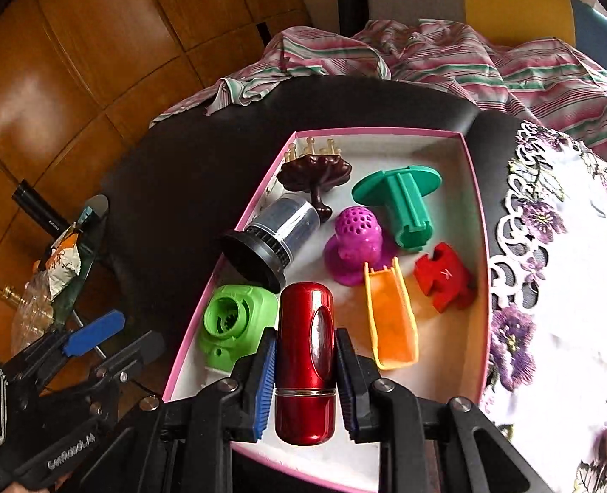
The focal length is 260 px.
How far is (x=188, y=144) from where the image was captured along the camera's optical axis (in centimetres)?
46.8

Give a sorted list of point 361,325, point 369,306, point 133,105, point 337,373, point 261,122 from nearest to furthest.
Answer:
point 337,373 → point 369,306 → point 361,325 → point 261,122 → point 133,105

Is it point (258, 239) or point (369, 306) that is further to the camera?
point (258, 239)

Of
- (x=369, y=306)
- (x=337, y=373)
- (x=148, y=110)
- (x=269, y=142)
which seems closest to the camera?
(x=337, y=373)

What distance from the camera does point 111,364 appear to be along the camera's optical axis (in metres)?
0.104

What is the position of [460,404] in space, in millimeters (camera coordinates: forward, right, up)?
(61, 51, -50)

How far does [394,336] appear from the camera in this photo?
0.139 meters

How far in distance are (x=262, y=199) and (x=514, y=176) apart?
0.271 metres

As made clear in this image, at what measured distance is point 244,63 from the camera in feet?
3.137

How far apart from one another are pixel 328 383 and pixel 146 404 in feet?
0.230

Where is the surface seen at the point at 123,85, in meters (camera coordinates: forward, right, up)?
(0.627, -0.632, 0.588)

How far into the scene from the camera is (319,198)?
22.4 centimetres

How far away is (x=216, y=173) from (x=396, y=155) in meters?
0.246

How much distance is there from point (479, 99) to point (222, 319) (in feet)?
1.935

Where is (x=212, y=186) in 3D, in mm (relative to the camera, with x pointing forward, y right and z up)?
(336, -124, 83)

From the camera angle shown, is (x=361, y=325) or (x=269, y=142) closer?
(x=361, y=325)

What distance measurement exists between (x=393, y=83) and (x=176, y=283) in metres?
0.484

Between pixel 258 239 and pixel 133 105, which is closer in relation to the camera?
pixel 258 239

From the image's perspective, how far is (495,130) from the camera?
0.259 metres

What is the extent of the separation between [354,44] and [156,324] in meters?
0.676

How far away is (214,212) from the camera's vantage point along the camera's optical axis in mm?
301

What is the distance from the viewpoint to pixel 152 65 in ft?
2.210

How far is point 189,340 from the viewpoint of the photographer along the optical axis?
0.553 feet
